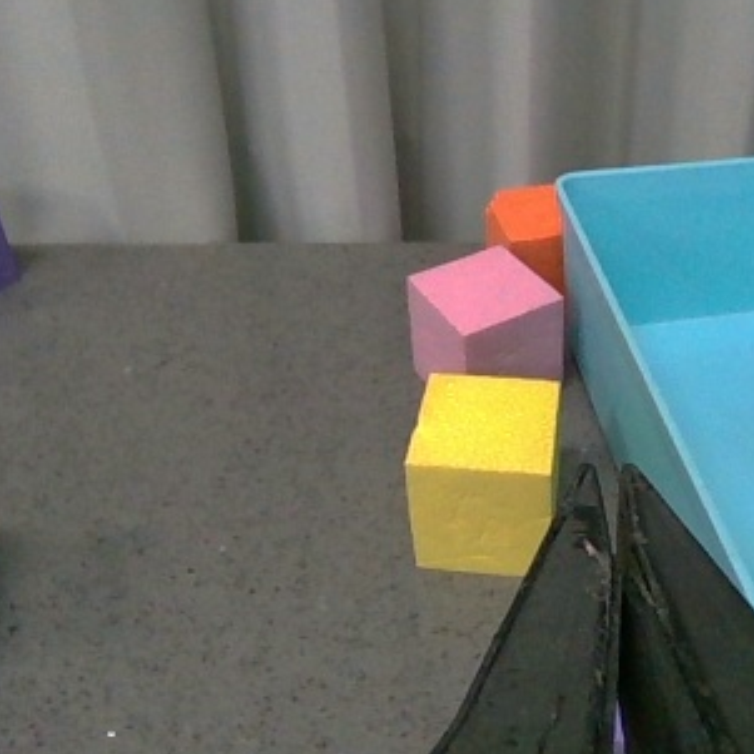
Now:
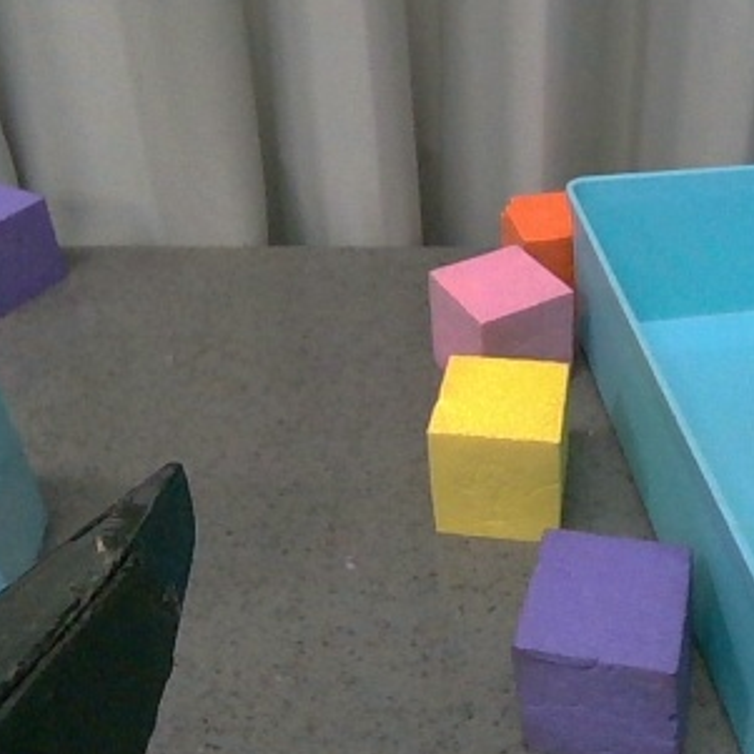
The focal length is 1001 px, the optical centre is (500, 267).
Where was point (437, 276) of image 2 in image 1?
[416, 282]
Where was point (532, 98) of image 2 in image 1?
[517, 84]
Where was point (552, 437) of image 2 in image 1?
[542, 468]
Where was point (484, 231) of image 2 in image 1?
[468, 223]
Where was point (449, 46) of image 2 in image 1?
[427, 27]
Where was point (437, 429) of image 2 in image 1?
[416, 460]
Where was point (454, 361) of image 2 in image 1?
[435, 380]
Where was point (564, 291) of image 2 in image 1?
[554, 298]
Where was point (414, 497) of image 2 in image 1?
[392, 526]
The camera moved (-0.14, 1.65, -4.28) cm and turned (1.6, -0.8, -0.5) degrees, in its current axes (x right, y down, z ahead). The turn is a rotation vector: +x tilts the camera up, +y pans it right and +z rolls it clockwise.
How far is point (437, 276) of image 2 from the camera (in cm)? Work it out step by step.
Match in image 1: (416, 282)
Lens distortion: small
With the camera's turn undone = (416, 282) rotated by (-1.6, 0.8, 0.5) degrees = (430, 309)
Shift in y = 309 − 276 = 33 px
Pixels from centre = 309 − 267 = 42 px
Depth = (focal length × move down − pixels from centre × move ahead) ÷ shift = (1001 × 1.65 − 42 × (-4.28)) ÷ 33 = (1651.65 − (-179.76)) ÷ 33 = 1831.41 ÷ 33 = 55.5 cm
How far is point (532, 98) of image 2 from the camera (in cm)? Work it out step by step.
Match in image 1: (517, 84)
Lens distortion: small
With the camera's turn undone = (517, 84) rotated by (-1.6, 0.8, 0.5) degrees = (532, 113)
Shift in y = 113 − 98 = 15 px
Pixels from centre = 113 − 267 = -154 px
Depth = (focal length × move down − pixels from centre × move ahead) ÷ shift = (1001 × 1.65 − (-154) × (-4.28)) ÷ 15 = (1651.65 − 659.12) ÷ 15 = 992.53 ÷ 15 = 66.2 cm
